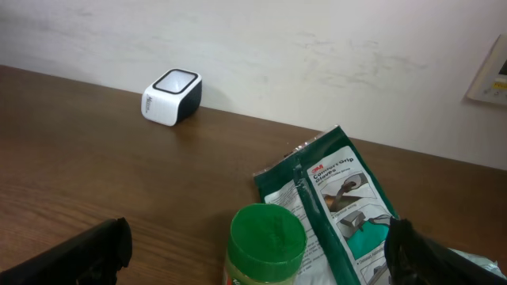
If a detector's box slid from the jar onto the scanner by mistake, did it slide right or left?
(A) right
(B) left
(B) left
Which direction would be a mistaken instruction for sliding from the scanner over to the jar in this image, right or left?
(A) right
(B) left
(B) left
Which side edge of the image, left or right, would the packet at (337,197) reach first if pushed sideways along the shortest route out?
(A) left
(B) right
(B) right
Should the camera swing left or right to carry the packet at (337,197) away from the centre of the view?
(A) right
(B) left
(B) left
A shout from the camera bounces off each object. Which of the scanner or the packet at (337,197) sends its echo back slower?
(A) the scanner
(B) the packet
(A) the scanner
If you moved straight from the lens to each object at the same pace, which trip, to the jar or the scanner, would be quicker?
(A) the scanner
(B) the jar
(B) the jar
